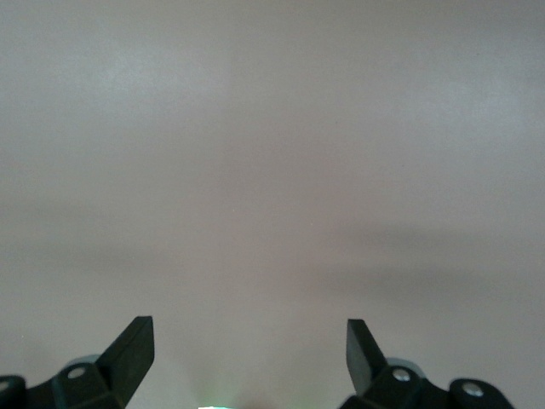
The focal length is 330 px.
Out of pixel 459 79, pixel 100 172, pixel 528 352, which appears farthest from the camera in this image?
pixel 528 352

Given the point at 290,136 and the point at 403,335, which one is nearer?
the point at 290,136

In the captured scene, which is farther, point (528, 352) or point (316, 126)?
point (528, 352)

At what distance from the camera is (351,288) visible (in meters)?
0.572

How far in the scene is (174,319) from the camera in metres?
0.593

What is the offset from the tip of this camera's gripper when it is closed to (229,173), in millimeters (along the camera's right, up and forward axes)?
(-63, 113, 376)

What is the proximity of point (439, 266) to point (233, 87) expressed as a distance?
454 millimetres

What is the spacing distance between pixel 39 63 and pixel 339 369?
721mm

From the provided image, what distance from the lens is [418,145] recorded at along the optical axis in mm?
525

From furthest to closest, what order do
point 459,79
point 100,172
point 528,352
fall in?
1. point 528,352
2. point 100,172
3. point 459,79

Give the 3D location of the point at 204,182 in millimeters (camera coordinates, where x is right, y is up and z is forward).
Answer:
(-115, 38, 544)

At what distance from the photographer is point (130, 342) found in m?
0.126

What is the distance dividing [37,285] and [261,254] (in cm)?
40.8

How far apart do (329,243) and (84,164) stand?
0.430 m

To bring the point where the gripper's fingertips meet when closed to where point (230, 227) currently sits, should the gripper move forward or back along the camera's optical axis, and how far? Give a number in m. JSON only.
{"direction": "forward", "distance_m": 0.394}

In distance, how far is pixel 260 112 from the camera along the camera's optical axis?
0.521 meters

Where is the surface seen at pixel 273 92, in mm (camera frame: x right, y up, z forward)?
(-1, 177, 514)

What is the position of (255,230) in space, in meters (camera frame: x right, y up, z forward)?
(-0.033, -0.042, 0.558)

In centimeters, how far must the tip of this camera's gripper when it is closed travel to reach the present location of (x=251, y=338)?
47.0

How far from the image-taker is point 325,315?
1.915 feet

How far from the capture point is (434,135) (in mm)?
521

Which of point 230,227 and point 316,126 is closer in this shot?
point 316,126

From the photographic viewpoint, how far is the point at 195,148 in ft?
1.751

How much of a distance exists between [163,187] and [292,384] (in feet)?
1.408

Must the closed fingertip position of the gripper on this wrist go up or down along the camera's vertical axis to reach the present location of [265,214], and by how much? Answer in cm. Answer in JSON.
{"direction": "up", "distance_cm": 4.6}

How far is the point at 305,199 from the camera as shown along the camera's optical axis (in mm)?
546

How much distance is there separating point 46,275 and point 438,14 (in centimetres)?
77.6
